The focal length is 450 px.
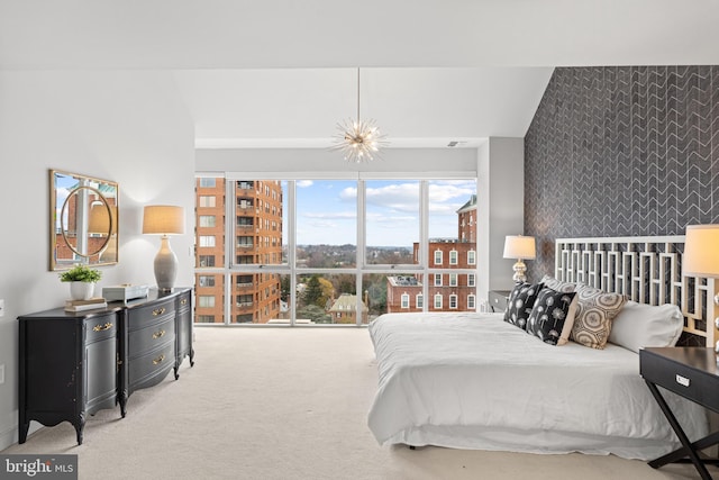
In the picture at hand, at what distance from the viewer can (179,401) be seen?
11.1 feet

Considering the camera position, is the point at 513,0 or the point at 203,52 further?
the point at 203,52

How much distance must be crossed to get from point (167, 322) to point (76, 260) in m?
0.83

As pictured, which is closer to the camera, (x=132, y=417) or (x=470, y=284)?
(x=132, y=417)

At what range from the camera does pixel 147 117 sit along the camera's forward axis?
425cm

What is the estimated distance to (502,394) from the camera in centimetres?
253

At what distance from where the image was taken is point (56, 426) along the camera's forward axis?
291cm

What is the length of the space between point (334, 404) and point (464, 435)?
108 centimetres

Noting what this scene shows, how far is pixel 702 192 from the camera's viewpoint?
8.85 feet

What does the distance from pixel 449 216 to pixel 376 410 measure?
4189mm

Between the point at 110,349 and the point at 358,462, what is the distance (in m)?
1.75

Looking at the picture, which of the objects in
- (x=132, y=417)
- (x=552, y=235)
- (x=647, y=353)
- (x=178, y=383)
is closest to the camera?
(x=647, y=353)

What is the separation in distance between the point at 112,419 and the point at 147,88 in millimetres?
2953

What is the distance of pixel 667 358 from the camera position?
7.18 feet

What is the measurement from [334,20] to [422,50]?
1.78 feet

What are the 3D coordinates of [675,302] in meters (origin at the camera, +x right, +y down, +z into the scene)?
(2.03, 0.40, 2.88)

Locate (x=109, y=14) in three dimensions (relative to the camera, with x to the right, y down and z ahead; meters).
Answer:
(-1.15, -1.04, 2.05)

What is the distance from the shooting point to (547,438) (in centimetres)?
257

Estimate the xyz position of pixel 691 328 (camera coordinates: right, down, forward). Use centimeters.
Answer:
(204, 54, 275)

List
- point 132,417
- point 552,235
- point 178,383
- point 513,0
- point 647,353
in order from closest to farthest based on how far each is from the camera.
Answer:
point 513,0, point 647,353, point 132,417, point 178,383, point 552,235

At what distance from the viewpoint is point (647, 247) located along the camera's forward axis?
10.4ft

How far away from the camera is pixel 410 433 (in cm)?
260

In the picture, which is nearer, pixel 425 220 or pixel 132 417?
pixel 132 417
